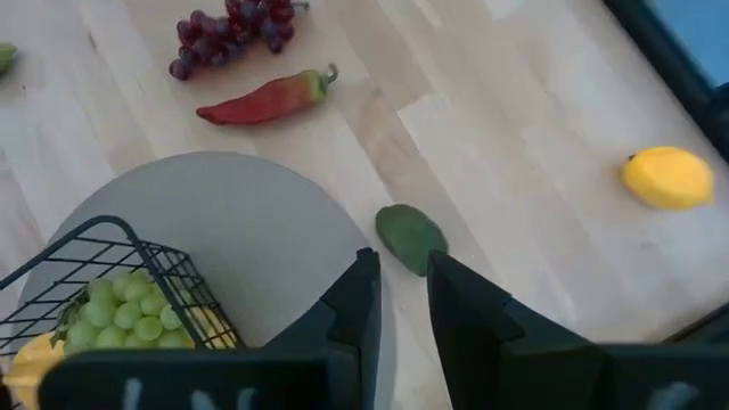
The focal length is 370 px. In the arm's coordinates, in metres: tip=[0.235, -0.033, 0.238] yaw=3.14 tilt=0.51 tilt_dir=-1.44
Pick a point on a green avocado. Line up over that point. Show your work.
Green avocado: at (411, 235)
Going straight down, the gripper lands at: (394, 259)
Error right in the image: about 0.016 m
Error up in the image: about 0.020 m
Image right, in the arm's axes = (cos(yaw), sin(yaw)) = (cos(3.14), sin(3.14)) = (-1.000, 0.002)
Image up, in the arm's axes = (-sin(yaw), cos(yaw)) = (-0.002, -1.000)
Move = error right * image right + error up * image up = 0.016 * (-1.000, 0.002) + 0.020 * (-0.002, -1.000) = (-0.016, -0.020) m
Target = tip + move = (0.235, -0.033) + (-0.016, -0.020) = (0.219, -0.053) m
Length of the move = sqrt((-0.016)^2 + (-0.020)^2) = 0.026 m
Lined up before the move (within 0.02 m)? 0.026 >= 0.02, so no
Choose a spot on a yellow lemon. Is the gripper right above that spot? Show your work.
Yellow lemon: at (666, 174)
Going straight down, the gripper lands at: (394, 259)
Error right in the image: about 0.236 m
Error up in the image: about 0.070 m
Image right, in the arm's axes = (cos(yaw), sin(yaw)) = (cos(3.14), sin(3.14)) = (-1.000, 0.002)
Image up, in the arm's axes = (-sin(yaw), cos(yaw)) = (-0.002, -1.000)
Move = error right * image right + error up * image up = 0.236 * (-1.000, 0.002) + 0.070 * (-0.002, -1.000) = (-0.236, -0.070) m
Target = tip + move = (0.235, -0.033) + (-0.236, -0.070) = (-0.001, -0.103) m
Length of the move = sqrt((-0.236)^2 + (-0.070)^2) = 0.246 m
Lined up (within 0.02 m)? 0.246 >= 0.02, so no
